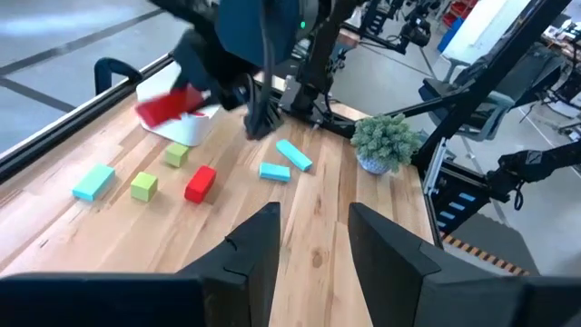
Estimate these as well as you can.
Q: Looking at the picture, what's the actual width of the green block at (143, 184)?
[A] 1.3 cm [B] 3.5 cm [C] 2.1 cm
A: [B]
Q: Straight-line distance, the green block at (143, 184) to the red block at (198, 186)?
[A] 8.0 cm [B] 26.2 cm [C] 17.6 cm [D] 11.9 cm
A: [A]
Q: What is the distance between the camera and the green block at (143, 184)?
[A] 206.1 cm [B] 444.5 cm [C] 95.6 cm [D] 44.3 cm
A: [D]
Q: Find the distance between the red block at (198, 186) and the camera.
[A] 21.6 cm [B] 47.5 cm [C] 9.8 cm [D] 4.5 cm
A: [B]
